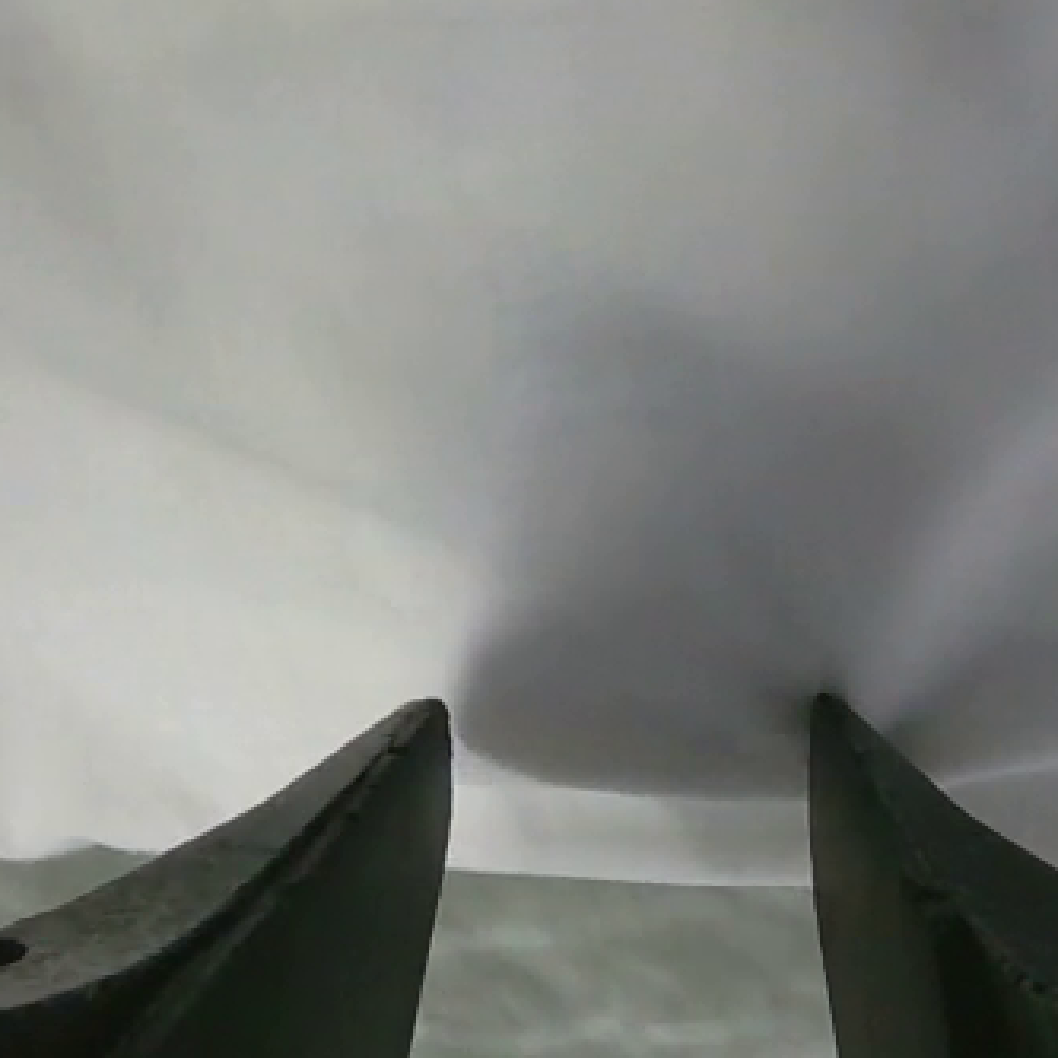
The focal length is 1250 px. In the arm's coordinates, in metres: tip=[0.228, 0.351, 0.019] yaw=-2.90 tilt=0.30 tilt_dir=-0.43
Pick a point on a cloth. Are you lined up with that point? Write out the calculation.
Cloth: at (1037, 287)
Spot straight below the gripper: (649, 668)
Error right in the picture ≈ 0.037 m
Error up in the picture ≈ 0.055 m
Picture right, in the arm's axes = (cos(yaw), sin(yaw)) = (cos(-2.90), sin(-2.90)) = (-0.971, -0.239)
Picture up, in the arm's axes = (-sin(yaw), cos(yaw)) = (0.239, -0.971)
Move = error right × picture right + error up × picture up = 0.037 × (-0.971, -0.239) + 0.055 × (0.239, -0.971) = (-0.023, -0.062) m
Target = tip + move = (0.228, 0.351) + (-0.023, -0.062) = (0.205, 0.289) m
Length of the move = √((-0.023)² + (-0.062)²) = 0.066 m
Lined up (within 0.02 m)? 0.066 ≥ 0.02, so no
